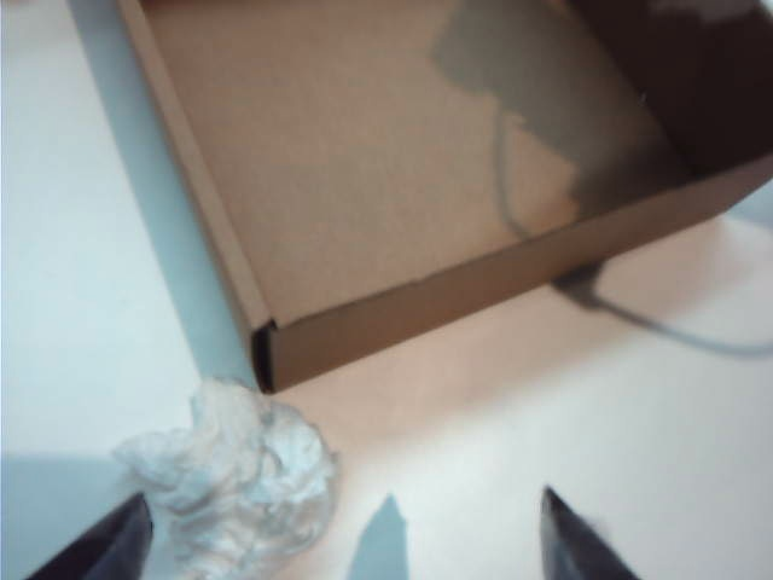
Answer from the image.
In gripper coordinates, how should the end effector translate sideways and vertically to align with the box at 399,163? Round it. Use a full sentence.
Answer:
Move the gripper 0.01 meters to the right and 0.02 meters up.
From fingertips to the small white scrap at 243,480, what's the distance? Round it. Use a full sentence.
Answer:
Distance from the claw tips to the small white scrap at 243,480 is estimated at 0.05 meters.
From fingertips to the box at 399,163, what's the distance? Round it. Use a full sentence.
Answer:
Distance from the claw tips to the box at 399,163 is estimated at 0.14 meters.
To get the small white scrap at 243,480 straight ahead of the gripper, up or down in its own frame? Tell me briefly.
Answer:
It's down in the gripper's frame.
